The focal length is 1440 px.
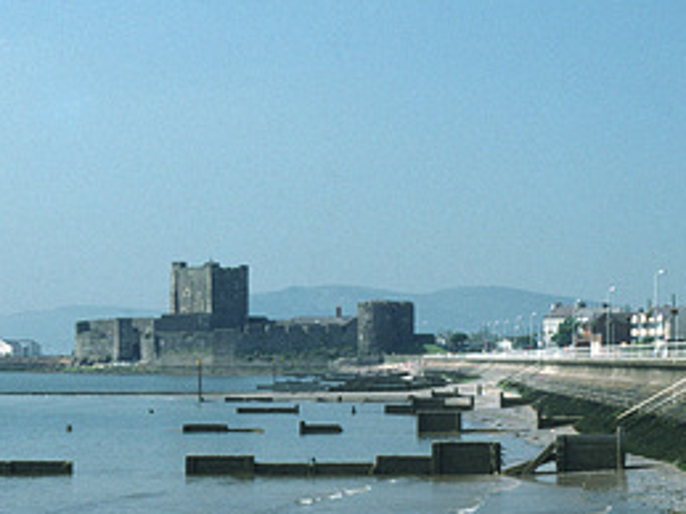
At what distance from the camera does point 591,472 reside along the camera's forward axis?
181 feet

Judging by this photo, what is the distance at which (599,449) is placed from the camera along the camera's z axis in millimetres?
55451

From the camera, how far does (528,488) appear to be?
50.8m

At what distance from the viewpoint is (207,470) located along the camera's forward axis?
198 ft

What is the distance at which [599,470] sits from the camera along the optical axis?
55.5 metres

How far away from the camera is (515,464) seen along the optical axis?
59.1 meters

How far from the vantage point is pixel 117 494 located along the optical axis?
51.5 metres

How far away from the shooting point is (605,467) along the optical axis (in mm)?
55453

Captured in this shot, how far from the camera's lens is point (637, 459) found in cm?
6053
